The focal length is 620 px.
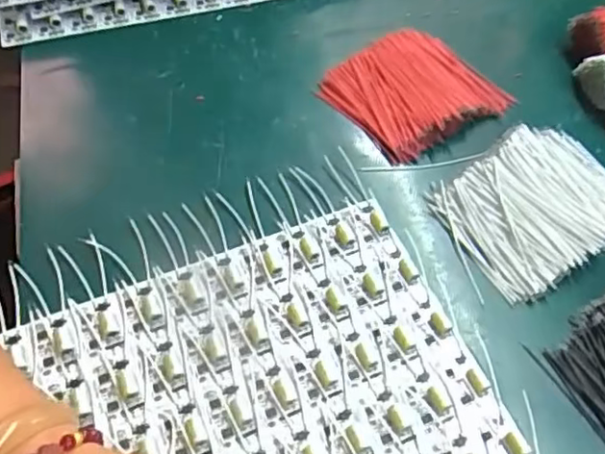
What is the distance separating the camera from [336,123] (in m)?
0.406

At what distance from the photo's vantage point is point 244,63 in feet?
1.460

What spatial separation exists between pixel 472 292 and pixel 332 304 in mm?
79

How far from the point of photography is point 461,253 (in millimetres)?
357

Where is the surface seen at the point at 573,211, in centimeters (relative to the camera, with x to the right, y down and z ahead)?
(15.4, -0.9, 34.6)

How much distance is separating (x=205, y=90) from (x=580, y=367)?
288 mm

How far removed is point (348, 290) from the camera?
34.1 cm

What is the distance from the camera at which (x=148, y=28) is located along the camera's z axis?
0.461m

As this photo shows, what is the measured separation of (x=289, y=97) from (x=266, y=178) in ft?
0.232

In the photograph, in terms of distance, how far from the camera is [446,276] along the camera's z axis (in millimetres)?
350

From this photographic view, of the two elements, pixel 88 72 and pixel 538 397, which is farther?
pixel 88 72

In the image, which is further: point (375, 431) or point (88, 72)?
point (88, 72)

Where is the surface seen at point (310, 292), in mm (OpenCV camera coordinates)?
(4, 36, 341)

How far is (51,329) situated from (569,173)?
0.995 feet

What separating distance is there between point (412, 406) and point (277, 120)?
20.5 cm

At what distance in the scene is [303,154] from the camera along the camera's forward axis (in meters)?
0.395

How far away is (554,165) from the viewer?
1.205 feet

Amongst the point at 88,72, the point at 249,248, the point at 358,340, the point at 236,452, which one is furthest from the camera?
the point at 88,72

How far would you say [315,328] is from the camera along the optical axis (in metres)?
0.330

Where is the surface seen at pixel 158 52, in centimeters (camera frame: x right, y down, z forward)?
(-10.1, -12.3, 44.7)

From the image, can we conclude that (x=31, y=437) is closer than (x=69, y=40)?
Yes

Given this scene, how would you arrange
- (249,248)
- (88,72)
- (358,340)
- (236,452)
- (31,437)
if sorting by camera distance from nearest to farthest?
(31,437), (236,452), (358,340), (249,248), (88,72)

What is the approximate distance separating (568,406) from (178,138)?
0.908 ft
